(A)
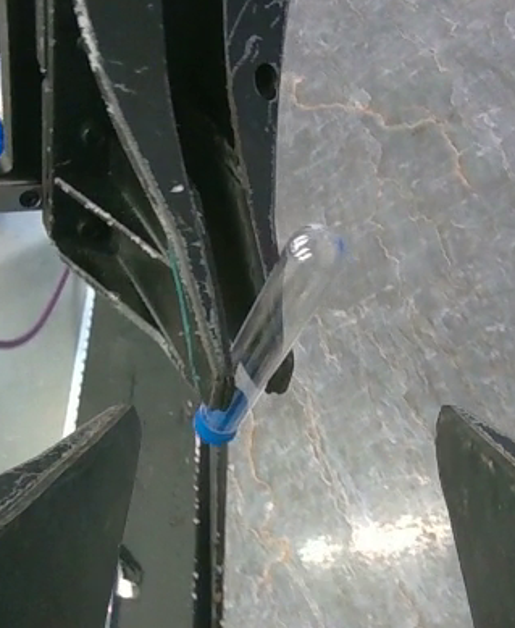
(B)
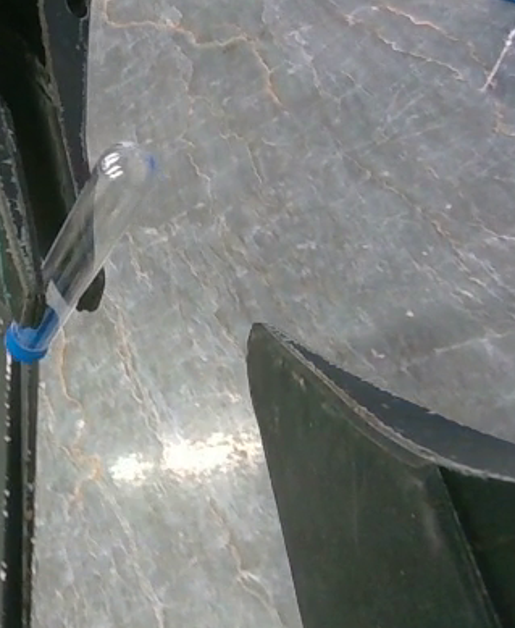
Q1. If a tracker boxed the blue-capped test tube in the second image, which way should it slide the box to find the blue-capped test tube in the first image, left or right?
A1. right

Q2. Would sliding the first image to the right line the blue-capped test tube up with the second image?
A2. no

